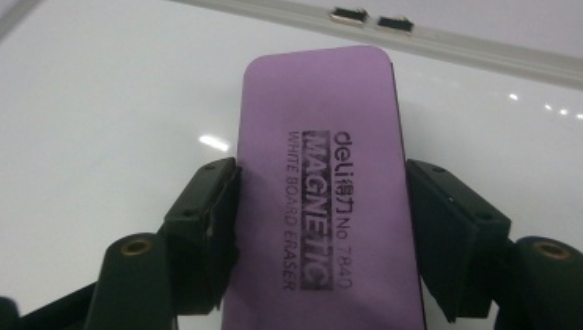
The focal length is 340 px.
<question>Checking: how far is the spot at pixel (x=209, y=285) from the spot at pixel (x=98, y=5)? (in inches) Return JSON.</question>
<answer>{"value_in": 8.9}</answer>
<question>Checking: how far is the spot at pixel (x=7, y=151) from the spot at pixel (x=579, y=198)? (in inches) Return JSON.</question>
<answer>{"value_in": 10.5}</answer>
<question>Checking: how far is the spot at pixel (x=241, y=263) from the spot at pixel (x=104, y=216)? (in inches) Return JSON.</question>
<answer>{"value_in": 3.9}</answer>
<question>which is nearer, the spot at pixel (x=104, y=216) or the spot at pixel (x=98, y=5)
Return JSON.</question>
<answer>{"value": "spot at pixel (x=104, y=216)"}</answer>
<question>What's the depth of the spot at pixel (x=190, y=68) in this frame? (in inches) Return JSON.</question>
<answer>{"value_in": 7.3}</answer>
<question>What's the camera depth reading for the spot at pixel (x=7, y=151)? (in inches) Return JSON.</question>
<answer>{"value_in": 7.0}</answer>
